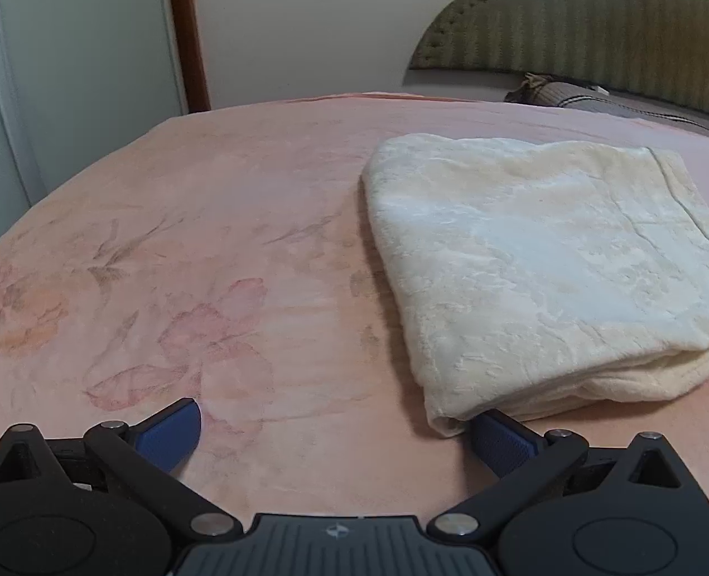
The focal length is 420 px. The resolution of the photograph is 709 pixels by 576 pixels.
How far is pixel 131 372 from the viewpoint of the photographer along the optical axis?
169 millimetres

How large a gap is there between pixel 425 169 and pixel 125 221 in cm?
22.8

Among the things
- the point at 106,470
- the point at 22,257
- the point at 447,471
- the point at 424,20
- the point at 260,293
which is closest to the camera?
the point at 106,470

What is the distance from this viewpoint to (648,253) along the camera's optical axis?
0.642 ft

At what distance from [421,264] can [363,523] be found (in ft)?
0.44

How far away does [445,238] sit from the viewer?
0.19 m

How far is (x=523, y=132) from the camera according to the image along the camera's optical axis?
1.477ft

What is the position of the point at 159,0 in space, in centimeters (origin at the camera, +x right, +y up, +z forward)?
(-66.1, 101.9, 109.2)

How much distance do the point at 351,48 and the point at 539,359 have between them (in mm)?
1429

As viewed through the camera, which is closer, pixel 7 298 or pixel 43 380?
pixel 43 380

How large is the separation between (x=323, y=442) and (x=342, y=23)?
144.6 centimetres

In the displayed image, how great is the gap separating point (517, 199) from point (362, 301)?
11.8 cm

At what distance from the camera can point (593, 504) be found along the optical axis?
0.06 metres

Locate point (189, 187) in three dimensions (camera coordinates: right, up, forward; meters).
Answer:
(-0.140, 0.087, 0.332)

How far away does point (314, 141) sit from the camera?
413mm

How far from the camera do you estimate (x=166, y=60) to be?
1206 millimetres

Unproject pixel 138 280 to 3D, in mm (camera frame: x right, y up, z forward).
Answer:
(-129, 6, 228)

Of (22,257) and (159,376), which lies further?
(22,257)

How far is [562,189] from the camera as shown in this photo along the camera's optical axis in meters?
0.24

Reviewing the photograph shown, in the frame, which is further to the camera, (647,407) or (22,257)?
(22,257)

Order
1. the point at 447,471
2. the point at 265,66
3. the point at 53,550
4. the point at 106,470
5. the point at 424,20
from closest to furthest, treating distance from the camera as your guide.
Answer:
the point at 53,550, the point at 106,470, the point at 447,471, the point at 424,20, the point at 265,66

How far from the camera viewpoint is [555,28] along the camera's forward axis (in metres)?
1.09

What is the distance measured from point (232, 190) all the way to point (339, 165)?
0.311 feet
